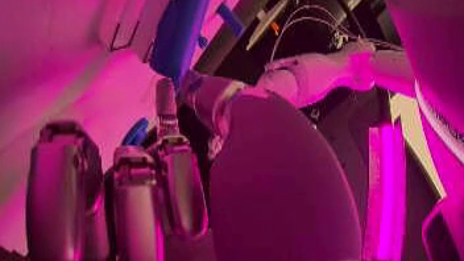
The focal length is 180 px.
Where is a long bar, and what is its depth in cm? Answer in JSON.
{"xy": [178, 28], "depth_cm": 11.5}
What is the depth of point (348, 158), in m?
2.068
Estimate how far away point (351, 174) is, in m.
1.973
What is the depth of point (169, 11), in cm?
11.2
